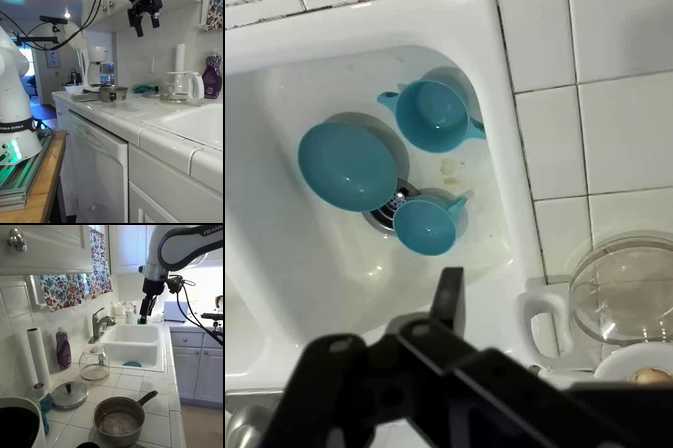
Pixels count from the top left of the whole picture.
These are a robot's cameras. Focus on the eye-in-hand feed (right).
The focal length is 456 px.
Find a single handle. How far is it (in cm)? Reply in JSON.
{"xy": [424, 226], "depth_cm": 72.3}
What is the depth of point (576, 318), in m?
0.460
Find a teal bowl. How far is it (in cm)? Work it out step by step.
Pixel: (349, 167)
Endpoints: (316, 125), (378, 206)
Span in pixels = √((378 - 316)² + (206 - 125)²) = 102 px
Actual span ≈ 14.3 cm
Distance = focal length · actual span / span in pixels = 456 · 14.3 / 102 = 63.9 cm
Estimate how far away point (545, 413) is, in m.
0.079
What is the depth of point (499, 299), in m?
0.704
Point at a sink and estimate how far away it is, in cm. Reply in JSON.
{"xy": [492, 125], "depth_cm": 43.4}
